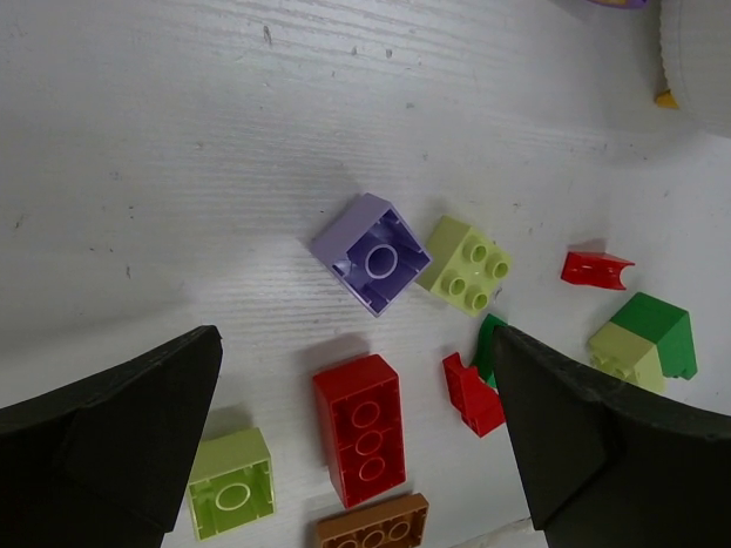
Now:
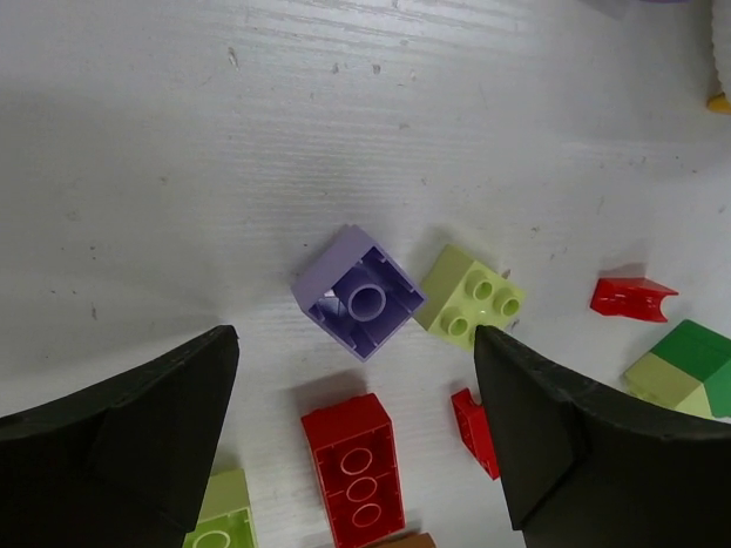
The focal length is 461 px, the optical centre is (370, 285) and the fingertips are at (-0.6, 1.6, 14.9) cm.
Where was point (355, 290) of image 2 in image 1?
[371, 249]
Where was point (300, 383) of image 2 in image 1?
[312, 345]
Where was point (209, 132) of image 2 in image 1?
[242, 102]
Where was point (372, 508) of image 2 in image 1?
[377, 462]
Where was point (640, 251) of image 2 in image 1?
[601, 228]
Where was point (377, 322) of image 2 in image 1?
[389, 279]
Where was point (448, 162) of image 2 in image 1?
[446, 140]
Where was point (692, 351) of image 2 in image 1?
[645, 318]
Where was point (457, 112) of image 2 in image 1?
[454, 95]
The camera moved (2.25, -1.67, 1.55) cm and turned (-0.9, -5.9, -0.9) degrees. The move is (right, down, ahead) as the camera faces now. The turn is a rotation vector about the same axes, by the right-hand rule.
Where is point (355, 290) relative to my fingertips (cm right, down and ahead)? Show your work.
Match in image 1: (371, 249)
Lens distortion: small
Corrected for the turn = (371, 249) rotated by (0.9, 5.9, 0.9) degrees = (419, 242)
Shift in x = 419 − 355 = 64 px
Pixels from centre = 419 − 370 = 49 px
Depth = (focal length × move right − pixels from centre × move ahead) / shift = (461 × 2.25 − 49 × 1.55) / 64 = (1037.25 − 75.95) / 64 = 961.3 / 64 = 15.0 cm
Right of the camera = (x − centre x) × depth / focal length = (355 − 370) × 15.0 / 461 = -0.5 cm
Down from the camera = (y − centre y) × depth / focal length = (290 − 285) × 15.0 / 461 = 0.2 cm
From the fingertips = (right, down, depth) − fingertips = (-0.5, 0.2, 15.0) − (-0.6, 1.6, 14.9) = (0.1, -1.4, 0.1) cm
Would the fingertips close on that exact spot? maybe
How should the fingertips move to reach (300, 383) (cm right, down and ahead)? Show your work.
Match in image 1: (312, 345)
Lens distortion: small
Corrected for the turn = (312, 345) rotated by (0.9, 5.9, 0.9) degrees = (359, 337)
Shift in x = 359 − 300 = 59 px
Pixels from centre = 359 − 370 = -11 px
Depth = (focal length × move right − pixels from centre × move ahead) / shift = (461 × 2.25 − (-11) × 1.55) / 59 = (1037.25 − (-17.05)) / 59 = 1054.3 / 59 = 17.9 cm
Right of the camera = (x − centre x) × depth / focal length = (300 − 370) × 17.9 / 461 = -2.7 cm
Down from the camera = (y − centre y) × depth / focal length = (383 − 285) × 17.9 / 461 = 3.8 cm
From the fingertips = (right, down, depth) − fingertips = (-2.7, 3.8, 17.9) − (-0.6, 1.6, 14.9) = (-2.1, 2.2, 3.0) cm
Would the fingertips close on that exact spot? no
